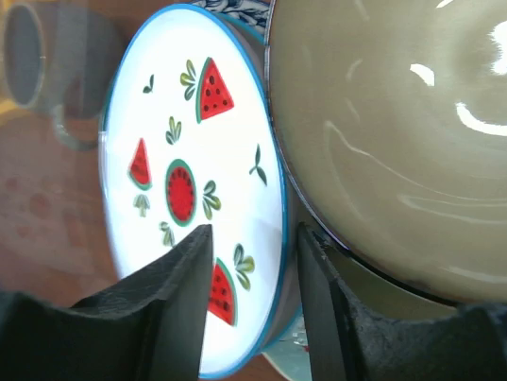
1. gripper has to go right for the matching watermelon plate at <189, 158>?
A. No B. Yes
A.
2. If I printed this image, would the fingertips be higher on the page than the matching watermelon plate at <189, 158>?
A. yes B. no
B.
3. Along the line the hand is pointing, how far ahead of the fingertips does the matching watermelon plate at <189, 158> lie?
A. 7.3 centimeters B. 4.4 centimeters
A.
